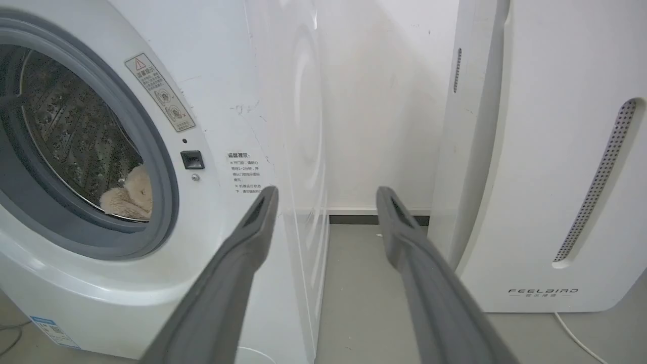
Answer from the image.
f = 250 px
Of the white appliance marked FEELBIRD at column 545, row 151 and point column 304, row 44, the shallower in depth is the white appliance marked FEELBIRD at column 545, row 151.
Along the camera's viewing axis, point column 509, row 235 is 43.8 centimeters out.
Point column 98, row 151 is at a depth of 51.3 centimeters.
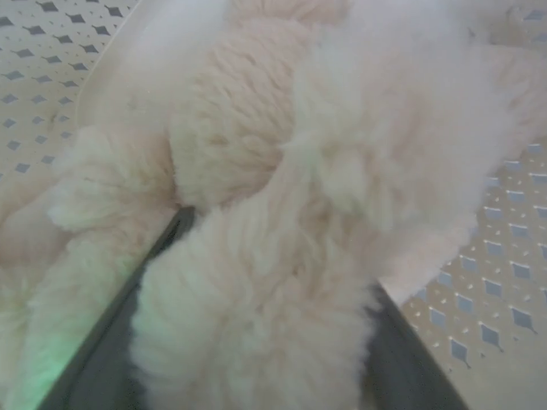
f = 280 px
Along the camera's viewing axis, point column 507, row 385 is 10.0 centimeters out.
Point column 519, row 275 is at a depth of 11.8 centimeters.
